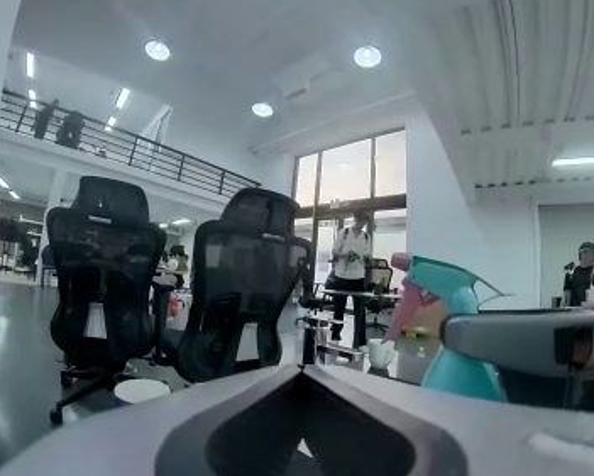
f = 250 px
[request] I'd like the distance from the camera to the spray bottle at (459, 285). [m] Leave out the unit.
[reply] 0.16
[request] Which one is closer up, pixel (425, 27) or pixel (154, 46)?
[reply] pixel (425, 27)
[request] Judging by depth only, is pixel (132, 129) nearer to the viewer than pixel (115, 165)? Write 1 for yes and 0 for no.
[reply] 0
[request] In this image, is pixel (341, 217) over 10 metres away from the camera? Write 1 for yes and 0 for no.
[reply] 0
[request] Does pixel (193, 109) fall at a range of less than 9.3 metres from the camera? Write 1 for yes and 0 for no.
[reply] 1
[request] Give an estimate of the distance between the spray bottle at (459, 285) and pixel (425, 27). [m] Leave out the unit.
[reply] 2.04
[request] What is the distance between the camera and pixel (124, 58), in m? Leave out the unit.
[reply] 4.17
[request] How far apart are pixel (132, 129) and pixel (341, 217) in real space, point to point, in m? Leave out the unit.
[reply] 5.61
